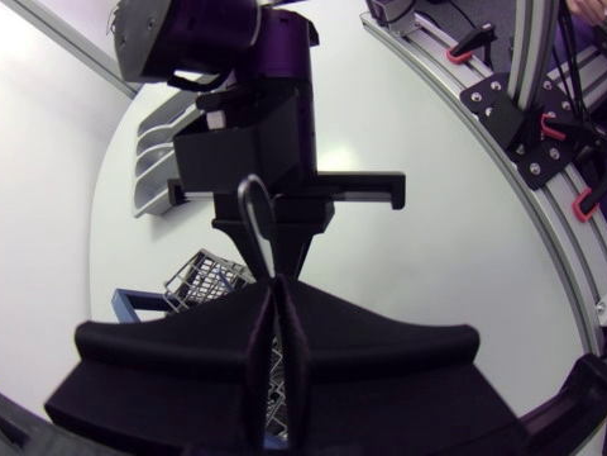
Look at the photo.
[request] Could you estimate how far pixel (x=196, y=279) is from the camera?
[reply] 30.1 centimetres
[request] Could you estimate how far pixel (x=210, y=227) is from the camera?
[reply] 46.9 centimetres
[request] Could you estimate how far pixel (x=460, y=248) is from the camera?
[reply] 30.5 centimetres
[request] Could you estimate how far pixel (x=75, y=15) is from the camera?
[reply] 79.5 centimetres
